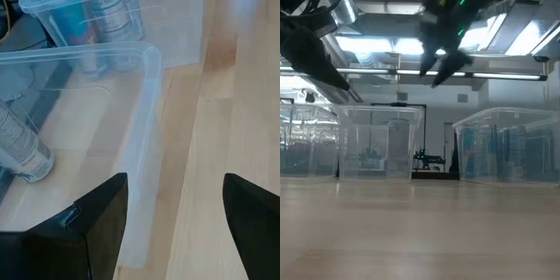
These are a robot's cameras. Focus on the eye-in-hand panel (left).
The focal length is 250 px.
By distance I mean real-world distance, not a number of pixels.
distance from the spot at column 171, row 233 to the spot at column 95, row 184 = 4.6 in.
which farther the spot at column 171, row 233 or the spot at column 95, row 184 = The spot at column 95, row 184.
further back: the spot at column 155, row 185 or the spot at column 176, row 64 = The spot at column 176, row 64.
estimated 3D distance, the spot at column 155, row 185 to the spot at column 176, row 64 = 8.4 in.
the spot at column 57, row 141 distance to camera = 15.1 in.
